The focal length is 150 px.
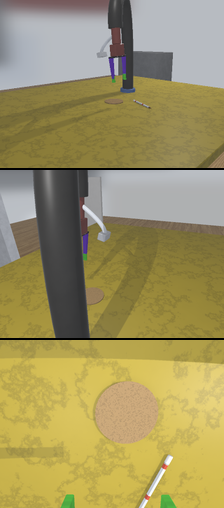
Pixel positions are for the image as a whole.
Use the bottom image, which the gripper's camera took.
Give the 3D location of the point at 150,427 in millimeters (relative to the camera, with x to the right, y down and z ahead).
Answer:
(58, 6, 225)

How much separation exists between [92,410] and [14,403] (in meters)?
0.108

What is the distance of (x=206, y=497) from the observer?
27.0cm

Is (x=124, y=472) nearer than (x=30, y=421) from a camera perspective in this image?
No

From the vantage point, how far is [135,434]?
0.226m

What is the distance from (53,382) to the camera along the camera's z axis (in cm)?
20.3

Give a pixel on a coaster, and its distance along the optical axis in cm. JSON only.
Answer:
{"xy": [126, 412], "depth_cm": 21.6}

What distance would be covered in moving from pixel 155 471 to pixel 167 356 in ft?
0.583

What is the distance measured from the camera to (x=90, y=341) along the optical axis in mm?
193

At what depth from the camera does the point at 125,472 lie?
246mm

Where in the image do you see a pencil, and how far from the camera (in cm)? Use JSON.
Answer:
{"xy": [152, 487], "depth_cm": 24.8}

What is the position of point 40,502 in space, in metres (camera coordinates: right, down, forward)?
(-0.120, 0.133, 0.251)

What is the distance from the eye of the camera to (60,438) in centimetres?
22.4

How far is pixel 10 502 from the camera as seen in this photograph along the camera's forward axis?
247 millimetres

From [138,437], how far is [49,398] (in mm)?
141

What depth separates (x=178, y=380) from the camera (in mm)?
213

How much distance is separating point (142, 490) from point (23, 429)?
214 mm

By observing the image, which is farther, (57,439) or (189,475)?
(189,475)
